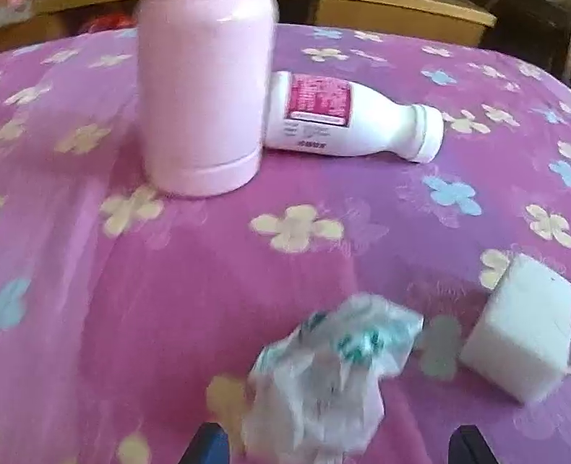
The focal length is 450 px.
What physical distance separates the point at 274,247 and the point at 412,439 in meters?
0.111

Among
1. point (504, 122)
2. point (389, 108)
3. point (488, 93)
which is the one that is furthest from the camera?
point (488, 93)

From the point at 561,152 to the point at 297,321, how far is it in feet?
1.054

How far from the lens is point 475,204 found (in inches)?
10.44

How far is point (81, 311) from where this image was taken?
0.591ft

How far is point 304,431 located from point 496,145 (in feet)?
0.978

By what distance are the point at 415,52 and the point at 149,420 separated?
0.507 m

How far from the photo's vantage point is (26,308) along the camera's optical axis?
7.06 inches

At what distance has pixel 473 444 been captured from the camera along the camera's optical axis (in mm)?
90

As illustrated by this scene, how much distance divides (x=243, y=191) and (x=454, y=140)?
179 millimetres

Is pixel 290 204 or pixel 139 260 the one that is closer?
pixel 139 260

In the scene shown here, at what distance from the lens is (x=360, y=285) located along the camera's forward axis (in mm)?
202

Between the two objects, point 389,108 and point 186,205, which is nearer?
point 186,205

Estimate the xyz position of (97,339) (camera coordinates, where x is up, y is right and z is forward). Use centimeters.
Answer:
(-4.1, -7.9, 17.0)

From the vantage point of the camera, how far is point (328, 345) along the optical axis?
0.140 meters

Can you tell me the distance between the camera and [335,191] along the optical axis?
0.257m

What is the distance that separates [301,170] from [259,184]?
0.097 feet

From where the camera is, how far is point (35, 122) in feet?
1.029

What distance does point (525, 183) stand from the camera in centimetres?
29.6

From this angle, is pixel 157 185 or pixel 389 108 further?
pixel 389 108

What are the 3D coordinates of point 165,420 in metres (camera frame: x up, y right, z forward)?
(-0.066, -0.045, 0.146)

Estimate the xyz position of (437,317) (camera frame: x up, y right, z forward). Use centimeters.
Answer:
(-3.8, 6.9, 19.1)

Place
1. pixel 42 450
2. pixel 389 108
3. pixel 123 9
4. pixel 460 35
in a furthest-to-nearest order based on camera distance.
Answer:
1. pixel 460 35
2. pixel 123 9
3. pixel 389 108
4. pixel 42 450
